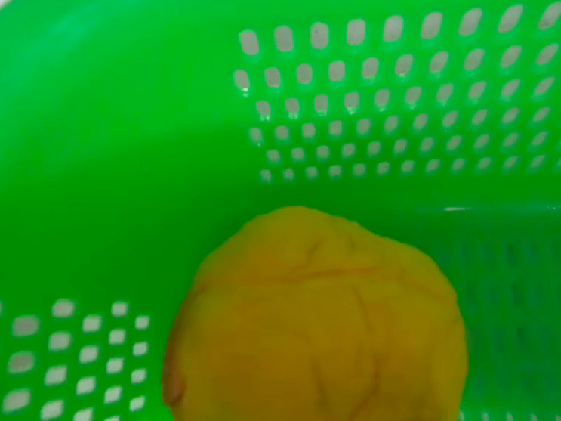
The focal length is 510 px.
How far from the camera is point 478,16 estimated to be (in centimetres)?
9.9

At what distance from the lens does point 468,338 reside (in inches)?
6.53

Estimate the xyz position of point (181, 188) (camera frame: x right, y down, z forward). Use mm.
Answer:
(-29, -6, 142)

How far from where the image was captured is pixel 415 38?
0.105 meters

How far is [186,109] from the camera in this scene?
11.7 centimetres

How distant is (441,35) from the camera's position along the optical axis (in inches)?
4.10

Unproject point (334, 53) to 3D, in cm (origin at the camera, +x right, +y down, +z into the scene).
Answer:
(1.1, -3.1, 10.8)

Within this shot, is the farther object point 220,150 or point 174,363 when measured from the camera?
point 220,150

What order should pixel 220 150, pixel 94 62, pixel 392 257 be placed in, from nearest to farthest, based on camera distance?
1. pixel 94 62
2. pixel 392 257
3. pixel 220 150

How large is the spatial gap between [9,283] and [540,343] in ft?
0.489

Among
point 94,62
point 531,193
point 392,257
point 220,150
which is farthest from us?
point 531,193

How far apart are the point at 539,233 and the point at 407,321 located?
8.4cm

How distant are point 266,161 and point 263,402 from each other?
2.66 inches

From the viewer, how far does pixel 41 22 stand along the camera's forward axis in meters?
0.092

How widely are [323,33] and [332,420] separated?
0.234ft

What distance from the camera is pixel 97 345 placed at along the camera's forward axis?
13.4 cm

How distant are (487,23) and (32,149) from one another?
93 millimetres

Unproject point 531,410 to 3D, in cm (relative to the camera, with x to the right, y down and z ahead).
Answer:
(7.2, 5.4, 16.2)

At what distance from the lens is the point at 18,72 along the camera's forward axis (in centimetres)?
9.2

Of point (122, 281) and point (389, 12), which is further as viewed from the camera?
point (122, 281)

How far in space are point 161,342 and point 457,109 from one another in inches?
4.31

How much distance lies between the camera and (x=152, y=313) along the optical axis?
0.520 feet

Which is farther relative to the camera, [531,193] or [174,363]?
[531,193]
